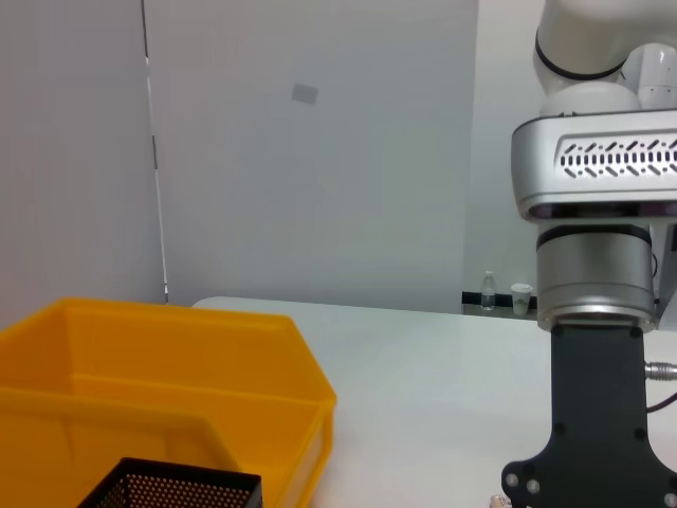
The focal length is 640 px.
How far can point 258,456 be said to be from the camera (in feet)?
1.58

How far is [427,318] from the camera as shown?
2.517 ft

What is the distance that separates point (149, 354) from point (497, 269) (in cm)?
245.6

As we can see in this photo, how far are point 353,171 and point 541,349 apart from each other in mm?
307

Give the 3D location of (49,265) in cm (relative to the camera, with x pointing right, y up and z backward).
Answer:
(-25.7, -0.8, -59.2)

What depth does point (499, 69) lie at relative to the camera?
99.66 inches

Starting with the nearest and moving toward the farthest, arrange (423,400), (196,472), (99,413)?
(196,472) → (99,413) → (423,400)

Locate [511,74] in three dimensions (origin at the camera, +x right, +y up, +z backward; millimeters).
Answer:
(703, 710, -2526)

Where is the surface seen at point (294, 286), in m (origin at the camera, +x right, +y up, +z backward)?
(-0.049, -0.040, -0.859)

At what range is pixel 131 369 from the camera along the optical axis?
1.601 feet

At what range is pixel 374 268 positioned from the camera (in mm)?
838

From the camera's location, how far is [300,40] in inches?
30.27

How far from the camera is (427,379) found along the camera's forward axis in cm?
62.1

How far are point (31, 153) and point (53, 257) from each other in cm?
9.9

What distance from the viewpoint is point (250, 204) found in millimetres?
835

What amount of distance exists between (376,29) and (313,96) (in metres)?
0.11

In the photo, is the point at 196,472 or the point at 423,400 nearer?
the point at 196,472

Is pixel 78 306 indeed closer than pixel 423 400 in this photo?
Yes

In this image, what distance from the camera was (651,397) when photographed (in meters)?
0.58

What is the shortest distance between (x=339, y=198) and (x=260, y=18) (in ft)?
0.77

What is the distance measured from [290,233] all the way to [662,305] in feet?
4.85

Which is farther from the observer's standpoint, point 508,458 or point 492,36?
point 492,36

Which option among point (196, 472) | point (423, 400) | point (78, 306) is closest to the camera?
point (196, 472)
